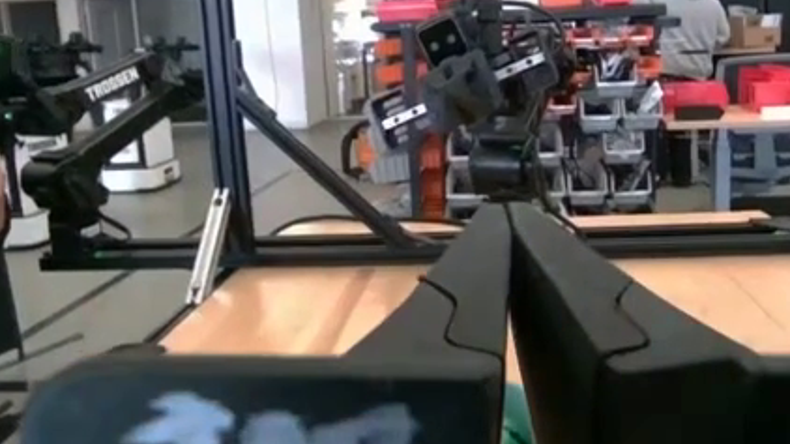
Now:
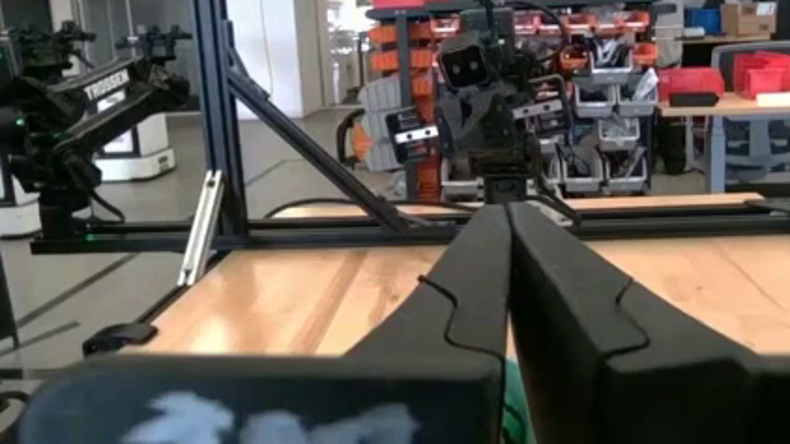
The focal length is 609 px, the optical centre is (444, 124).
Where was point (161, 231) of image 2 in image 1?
[169, 248]
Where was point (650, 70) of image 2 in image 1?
[655, 83]
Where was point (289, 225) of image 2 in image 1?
[295, 243]
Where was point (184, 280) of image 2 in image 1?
[192, 298]
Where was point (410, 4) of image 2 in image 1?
[416, 18]
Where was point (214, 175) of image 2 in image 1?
[221, 193]
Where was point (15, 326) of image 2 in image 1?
[21, 338]
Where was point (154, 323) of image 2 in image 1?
[162, 342]
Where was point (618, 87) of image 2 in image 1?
[623, 100]
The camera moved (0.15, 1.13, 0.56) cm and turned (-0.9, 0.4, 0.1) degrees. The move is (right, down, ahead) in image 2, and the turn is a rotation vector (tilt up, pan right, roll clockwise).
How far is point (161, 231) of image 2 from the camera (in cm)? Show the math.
In image 1: (169, 248)
Lens distortion: small
With the camera's turn undone = (169, 248) rotated by (0.9, -0.4, -0.1) degrees = (165, 239)
Shift in y = 239 - 231 = 8 px, too small to triangulate
Estimated depth ≈ 82.2 cm
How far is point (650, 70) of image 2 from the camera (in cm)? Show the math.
In image 1: (655, 83)
Lens distortion: small
With the camera's turn undone = (655, 83) rotated by (0.9, -0.4, -0.1) degrees = (650, 73)
Shift in y = 73 - 70 = 3 px, too small to triangulate
Estimated depth ≈ 225.7 cm
